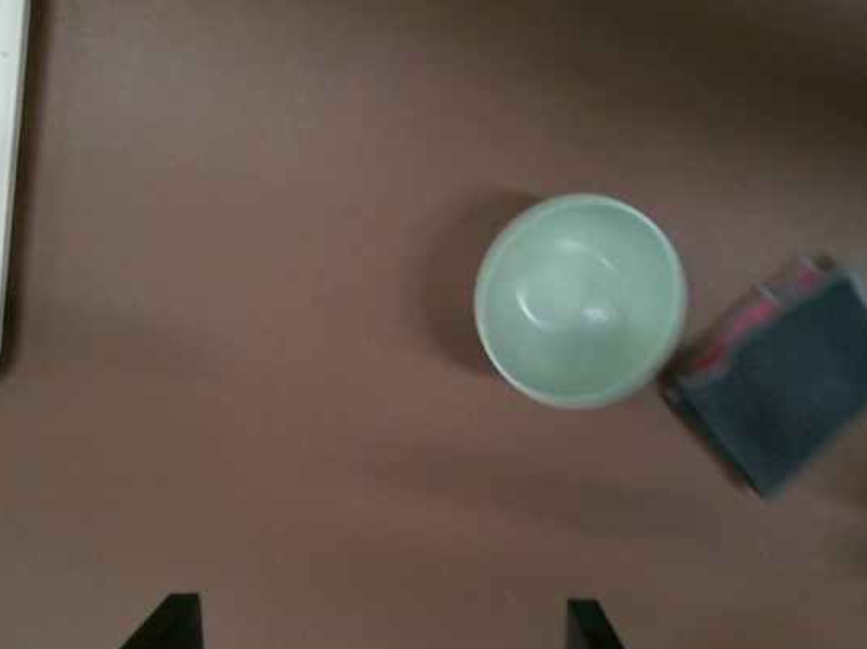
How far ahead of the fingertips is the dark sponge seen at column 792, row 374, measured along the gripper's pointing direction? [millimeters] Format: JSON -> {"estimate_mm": 255}
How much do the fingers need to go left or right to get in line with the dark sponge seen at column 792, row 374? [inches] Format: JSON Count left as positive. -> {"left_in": -10.1}
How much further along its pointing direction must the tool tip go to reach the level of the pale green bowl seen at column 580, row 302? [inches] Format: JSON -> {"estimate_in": 9.7}
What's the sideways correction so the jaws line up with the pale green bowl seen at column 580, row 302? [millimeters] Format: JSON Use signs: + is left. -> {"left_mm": -110}
